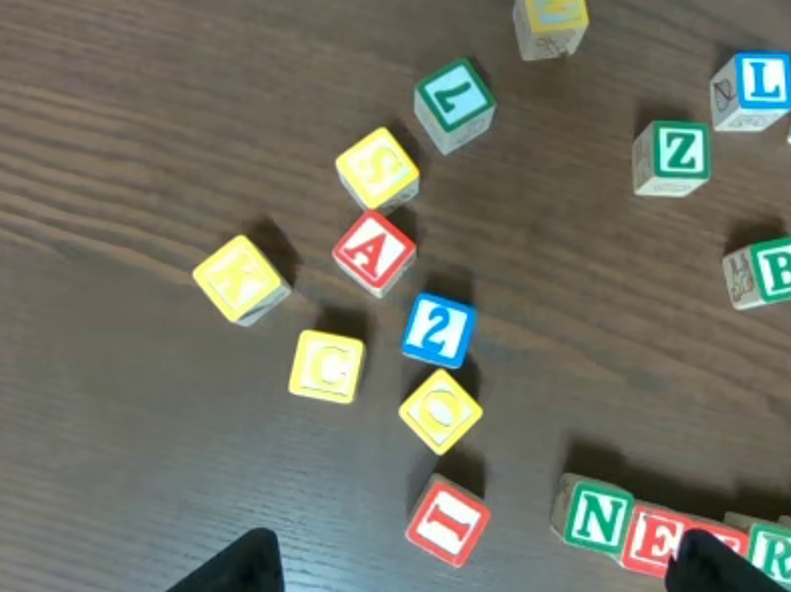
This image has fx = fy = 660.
Prompt: If a scanner read the photo column by column starting from the right, which would it reach first: the yellow-faced block at (441, 409) or the yellowish cube at (246, 286)?
Response: the yellow-faced block

Prompt: After giving the photo a quarter turn to the right, is the gripper below or above the green-framed cube at (675, 143)?
Response: above

Prompt: If the green-framed cube at (675, 143) started tipping sideways toward the yellow-faced block at (441, 409), which side of the green-framed cube at (675, 143), left or right as the camera sees it, would need a brace?
Response: left

Prompt: Suppose the yellowish cube at (246, 286) is slid to the left in the camera's view while the gripper stays still. Relative to the gripper, is the yellowish cube at (246, 286) moving toward it or away from it?
Response: away from it

